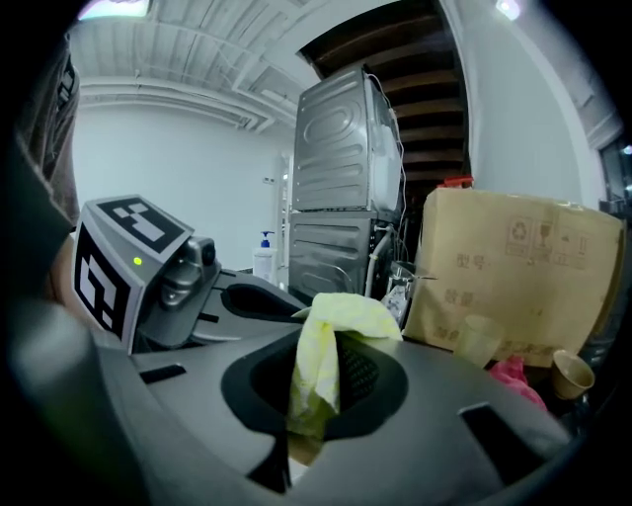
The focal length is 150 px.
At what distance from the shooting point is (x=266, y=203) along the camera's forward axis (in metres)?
2.283

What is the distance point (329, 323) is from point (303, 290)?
0.828 m

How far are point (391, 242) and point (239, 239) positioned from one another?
2013 mm

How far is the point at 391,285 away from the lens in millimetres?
247

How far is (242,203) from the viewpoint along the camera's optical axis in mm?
1989

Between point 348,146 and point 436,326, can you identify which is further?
point 348,146

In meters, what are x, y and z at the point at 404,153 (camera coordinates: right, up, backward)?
(1.025, 1.117, -1.408)

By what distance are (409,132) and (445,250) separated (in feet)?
5.572

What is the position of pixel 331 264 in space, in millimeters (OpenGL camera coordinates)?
(72, -72, -711)

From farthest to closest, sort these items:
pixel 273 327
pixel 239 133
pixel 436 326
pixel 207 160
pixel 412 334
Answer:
pixel 239 133, pixel 207 160, pixel 412 334, pixel 436 326, pixel 273 327

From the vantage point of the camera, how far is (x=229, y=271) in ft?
0.460

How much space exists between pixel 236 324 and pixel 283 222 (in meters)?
2.585

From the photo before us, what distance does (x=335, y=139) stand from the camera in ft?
2.000

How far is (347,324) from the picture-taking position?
0.073 metres

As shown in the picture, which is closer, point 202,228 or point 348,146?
point 348,146

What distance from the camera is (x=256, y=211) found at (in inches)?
85.79

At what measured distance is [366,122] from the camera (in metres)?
0.508

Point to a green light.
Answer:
(137,260)
